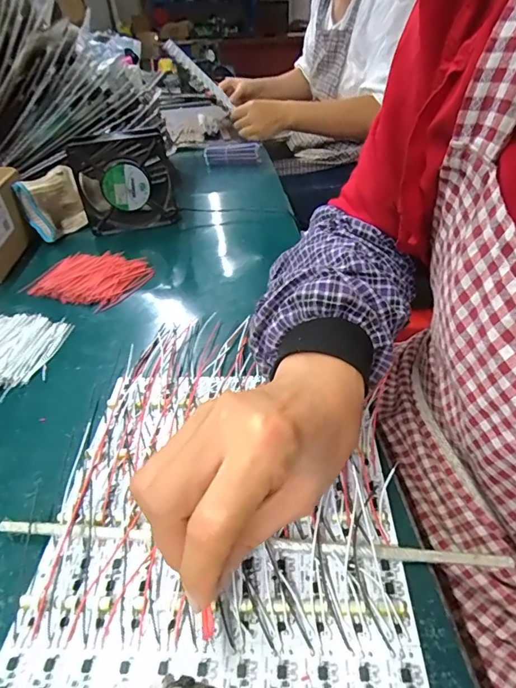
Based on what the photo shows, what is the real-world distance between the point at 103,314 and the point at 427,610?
0.370m

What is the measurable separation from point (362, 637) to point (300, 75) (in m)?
1.358

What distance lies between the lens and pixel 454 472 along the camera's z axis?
1.054 feet

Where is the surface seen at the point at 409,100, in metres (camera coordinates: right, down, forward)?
(0.093, -0.149, 0.260)

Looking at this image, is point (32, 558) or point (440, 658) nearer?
point (440, 658)

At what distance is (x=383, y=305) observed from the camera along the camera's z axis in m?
0.279

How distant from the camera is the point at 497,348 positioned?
0.197 meters

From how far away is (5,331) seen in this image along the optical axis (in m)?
0.401

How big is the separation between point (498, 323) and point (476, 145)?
0.085m

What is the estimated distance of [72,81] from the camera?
0.629 meters

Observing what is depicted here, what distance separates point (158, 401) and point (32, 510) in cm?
10.6

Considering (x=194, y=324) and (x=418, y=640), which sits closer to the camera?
(x=418, y=640)

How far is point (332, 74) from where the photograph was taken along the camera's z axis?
102.8 centimetres

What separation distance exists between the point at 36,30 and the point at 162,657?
2.469 ft

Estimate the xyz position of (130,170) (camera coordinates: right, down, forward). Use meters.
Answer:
(-0.163, -0.222, 0.542)

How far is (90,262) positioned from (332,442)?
40.9 centimetres

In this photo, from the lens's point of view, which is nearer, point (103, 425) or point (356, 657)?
point (356, 657)

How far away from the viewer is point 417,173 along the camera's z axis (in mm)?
241

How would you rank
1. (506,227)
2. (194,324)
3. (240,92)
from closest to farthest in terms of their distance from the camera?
1. (506,227)
2. (194,324)
3. (240,92)

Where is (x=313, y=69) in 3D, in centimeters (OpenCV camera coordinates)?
(14.4, -72.0, 111.0)

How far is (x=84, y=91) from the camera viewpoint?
0.643 m

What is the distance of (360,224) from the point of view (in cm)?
33.4

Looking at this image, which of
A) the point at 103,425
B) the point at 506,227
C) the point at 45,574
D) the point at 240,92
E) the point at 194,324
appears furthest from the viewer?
the point at 240,92
